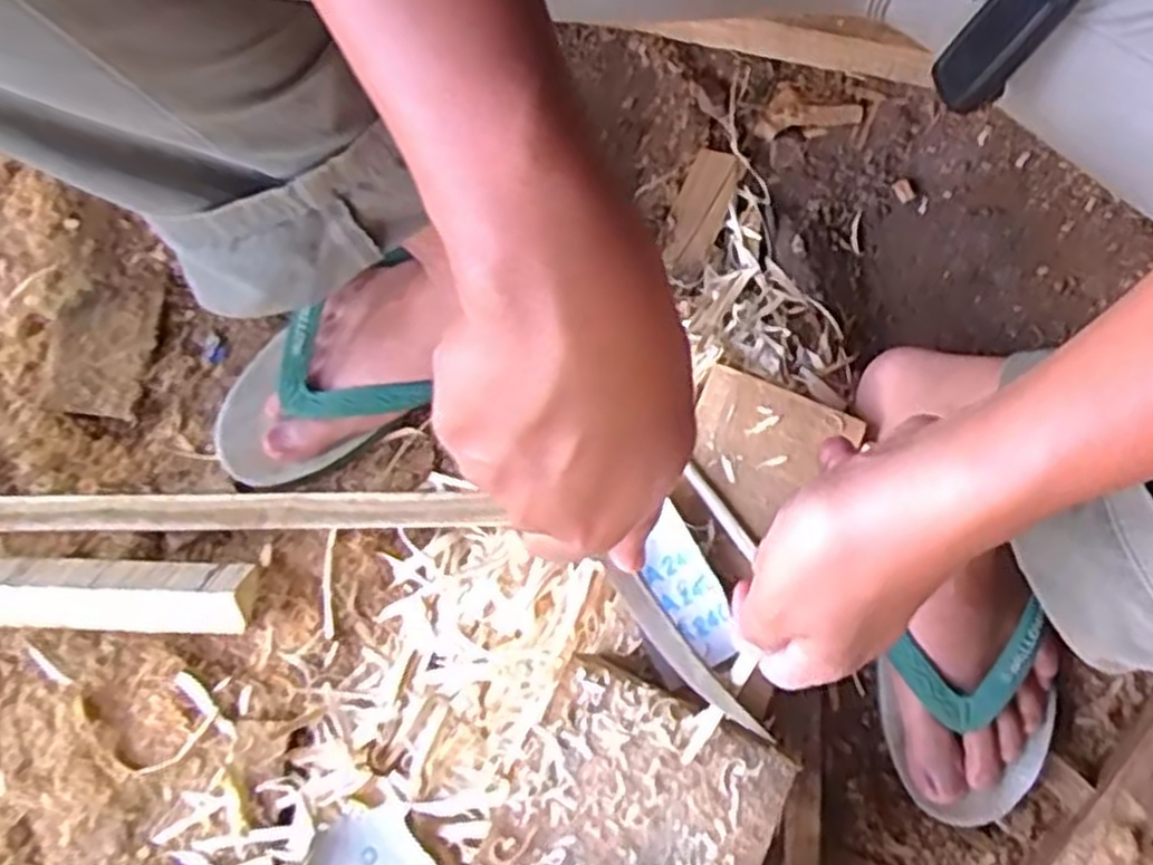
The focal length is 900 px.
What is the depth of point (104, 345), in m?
0.589
